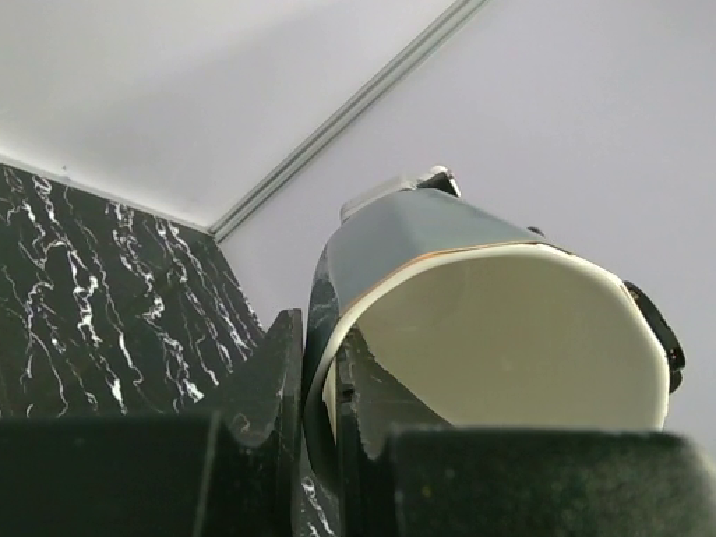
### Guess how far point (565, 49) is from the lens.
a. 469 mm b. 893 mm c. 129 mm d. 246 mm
b

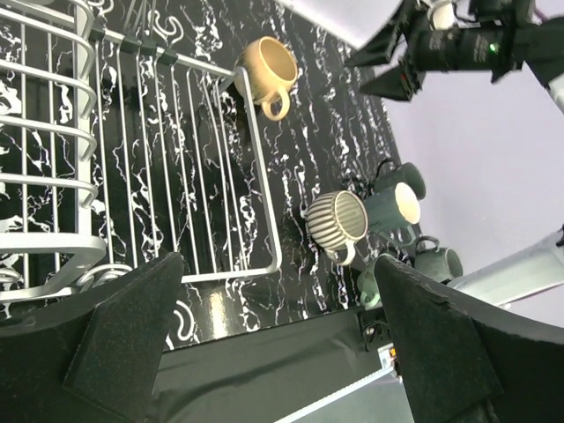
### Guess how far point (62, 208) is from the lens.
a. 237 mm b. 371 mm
b

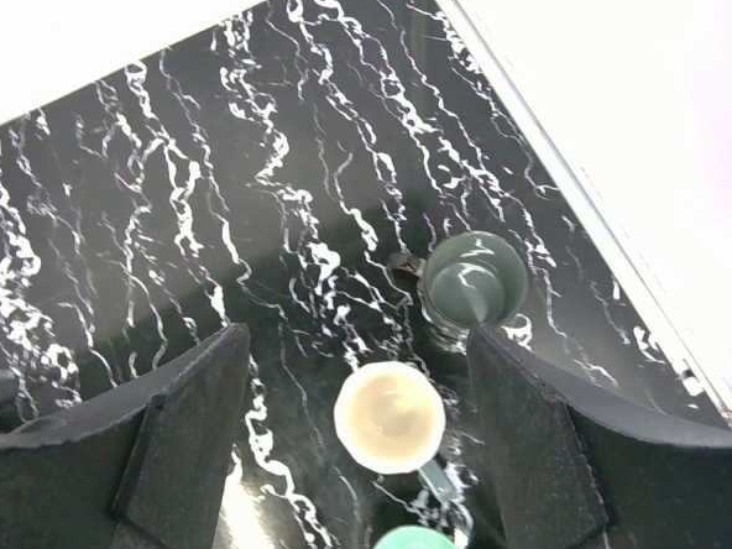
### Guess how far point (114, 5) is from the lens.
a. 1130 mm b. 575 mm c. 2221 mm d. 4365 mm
b

